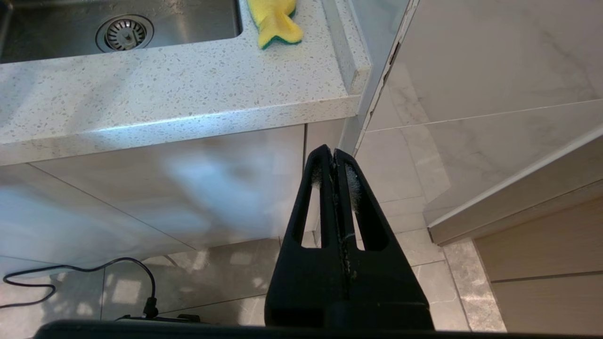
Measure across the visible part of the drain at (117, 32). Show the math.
Actual size ≈ 11.3 cm
Edges: (96, 35), (152, 29)
Apparent size = √((152 − 96)² + (35 − 29)²) = 56 px
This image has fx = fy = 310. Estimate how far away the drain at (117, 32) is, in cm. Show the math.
Depth = focal length × actual size / apparent size = 310 × 11.3 / 56 = 62.6 cm
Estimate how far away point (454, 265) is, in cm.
114.8
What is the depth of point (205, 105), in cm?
31.7
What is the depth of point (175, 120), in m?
0.311
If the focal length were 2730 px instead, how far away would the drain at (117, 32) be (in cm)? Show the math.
Depth = focal length × actual size / apparent size = 2730 × 11.3 / 56 = 550.9 cm
